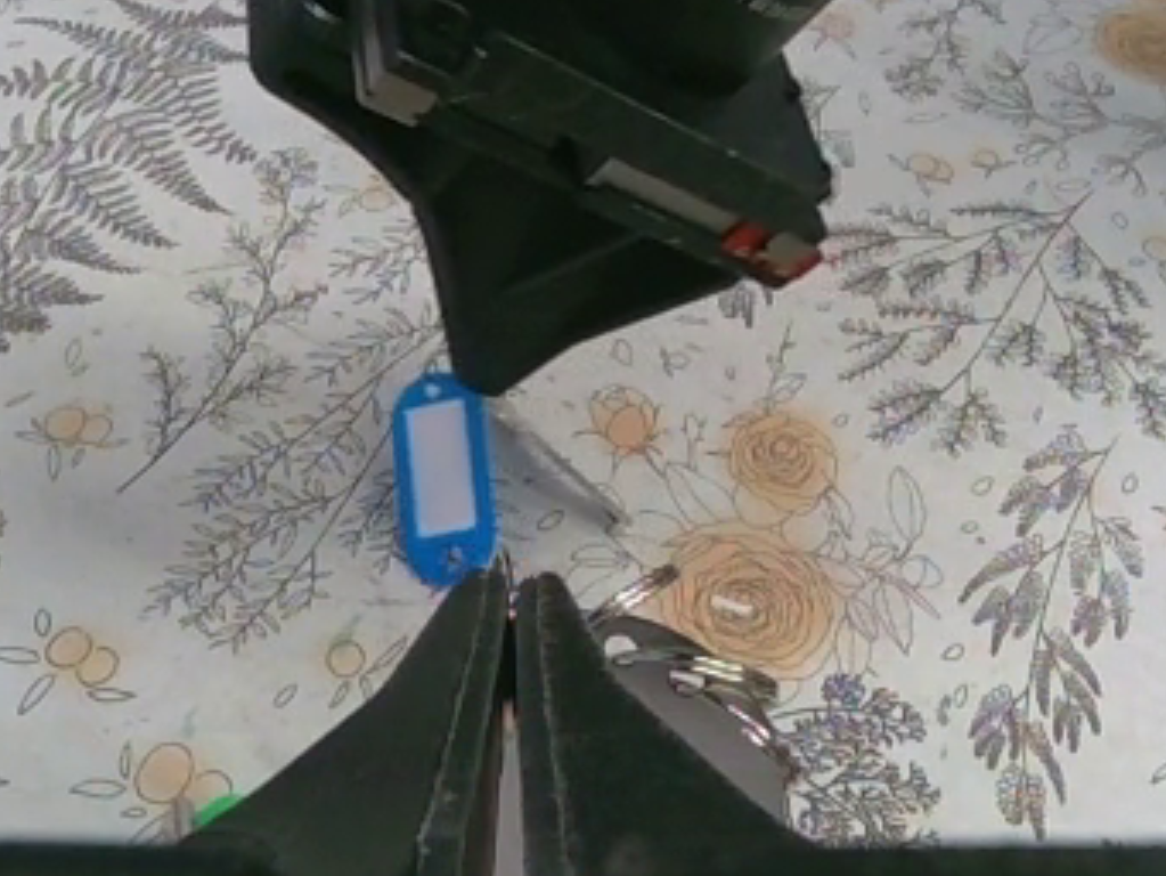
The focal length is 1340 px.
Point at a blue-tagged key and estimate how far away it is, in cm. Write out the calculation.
Pixel: (442, 456)
Edge pixels: (398, 485), (490, 474)
Apparent size = √((490 - 398)² + (485 - 474)²) = 93 px
Real size ≈ 2.1 cm
Distance = focal length × real size / apparent size = 1340 × 2.1 / 93 = 30.3 cm
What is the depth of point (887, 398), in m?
0.332
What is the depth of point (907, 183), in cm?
38.1
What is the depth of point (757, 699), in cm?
27.8
